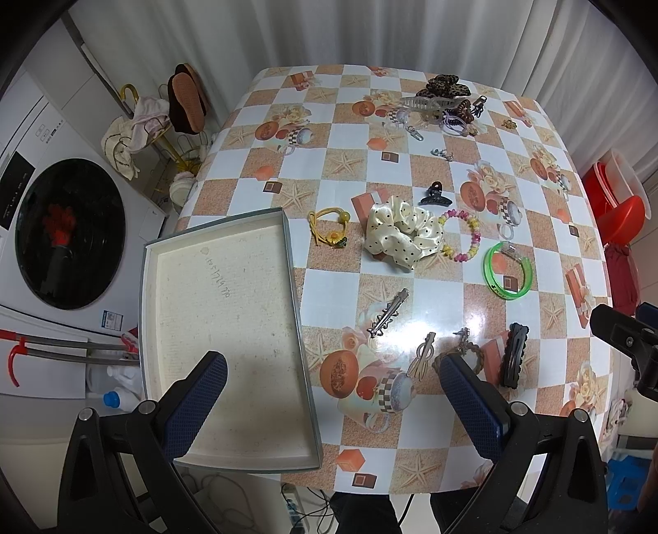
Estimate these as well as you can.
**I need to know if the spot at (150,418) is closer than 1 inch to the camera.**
No.

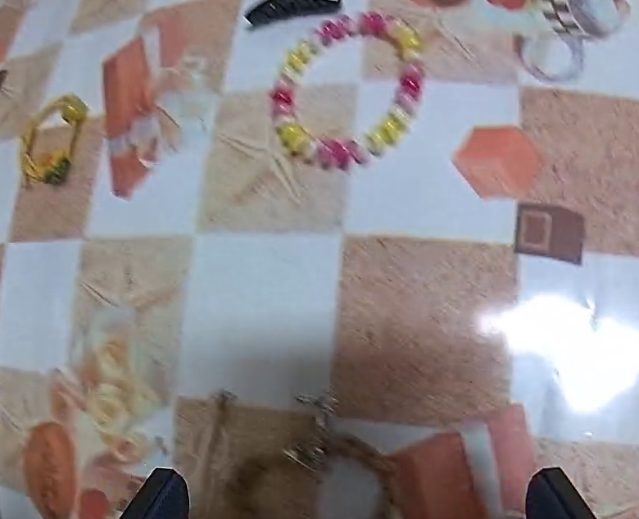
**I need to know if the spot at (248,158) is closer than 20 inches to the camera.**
Yes.

